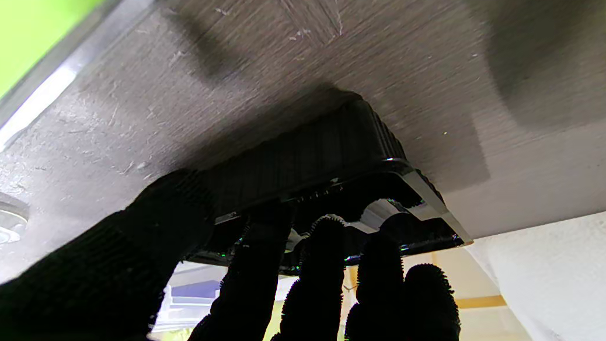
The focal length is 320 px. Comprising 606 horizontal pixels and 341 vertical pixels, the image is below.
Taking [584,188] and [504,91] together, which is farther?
[584,188]

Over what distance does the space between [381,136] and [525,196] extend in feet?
0.663

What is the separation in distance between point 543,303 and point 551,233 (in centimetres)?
6.8

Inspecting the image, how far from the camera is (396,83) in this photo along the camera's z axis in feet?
0.394

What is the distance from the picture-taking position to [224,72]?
0.106m

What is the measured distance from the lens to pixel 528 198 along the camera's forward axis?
25.8cm

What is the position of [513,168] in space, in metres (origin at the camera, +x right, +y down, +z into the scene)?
(0.128, -0.001, 0.202)

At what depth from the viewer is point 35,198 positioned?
180mm

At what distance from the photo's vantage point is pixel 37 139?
0.127 m

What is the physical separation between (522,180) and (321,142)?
0.171 meters

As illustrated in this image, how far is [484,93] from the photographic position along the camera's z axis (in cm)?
13.0

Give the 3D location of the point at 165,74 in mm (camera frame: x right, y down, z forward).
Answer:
(-45, -31, 103)

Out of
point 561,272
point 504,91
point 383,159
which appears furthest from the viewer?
point 561,272

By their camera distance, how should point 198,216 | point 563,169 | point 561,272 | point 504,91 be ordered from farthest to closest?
point 561,272 > point 563,169 > point 504,91 > point 198,216

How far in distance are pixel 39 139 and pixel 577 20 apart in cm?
19.6

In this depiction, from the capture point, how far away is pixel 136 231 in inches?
2.59

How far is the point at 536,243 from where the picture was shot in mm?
326

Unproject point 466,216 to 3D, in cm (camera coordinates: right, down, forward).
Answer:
(14.4, 4.1, 28.9)

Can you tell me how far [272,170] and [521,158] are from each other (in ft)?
0.488

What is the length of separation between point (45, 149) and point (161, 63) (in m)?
0.082

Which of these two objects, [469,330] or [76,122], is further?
[469,330]

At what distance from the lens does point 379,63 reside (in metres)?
0.110

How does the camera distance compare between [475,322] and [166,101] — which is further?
[475,322]
